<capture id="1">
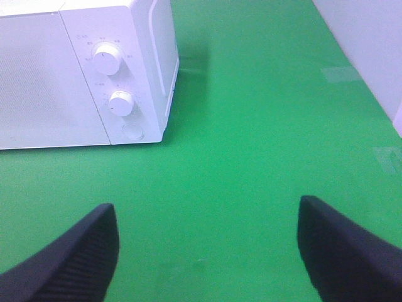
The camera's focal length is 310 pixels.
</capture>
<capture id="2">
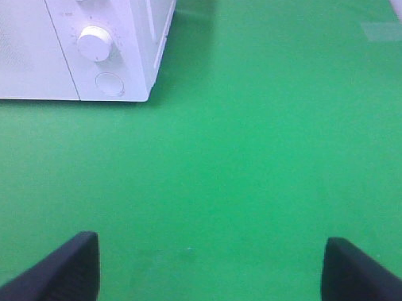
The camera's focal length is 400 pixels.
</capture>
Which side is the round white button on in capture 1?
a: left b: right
a: left
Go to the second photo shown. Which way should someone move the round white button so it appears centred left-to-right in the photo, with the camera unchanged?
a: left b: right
b: right
